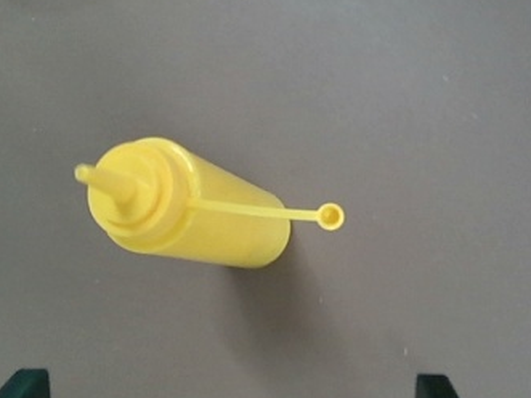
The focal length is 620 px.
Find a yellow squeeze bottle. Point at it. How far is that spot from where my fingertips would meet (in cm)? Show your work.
Where the fingertips would meet: pixel (239, 387), depth ≈ 16.4 cm
Yellow squeeze bottle: pixel (182, 207), depth ≈ 24.1 cm
Forward = object depth − fingertip depth = 24.1 − 16.4 = 7.7 cm
Right of the fingertips ≈ -2.7 cm
Down from the fingertips ≈ -4.2 cm
Straight-line distance = √(forward² + right² + down²) = √(7.7² + (-2.7)² + (-4.2)²) = 9.2 cm
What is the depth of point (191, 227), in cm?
25.0
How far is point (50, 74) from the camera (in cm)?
44.8
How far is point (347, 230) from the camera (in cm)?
36.5
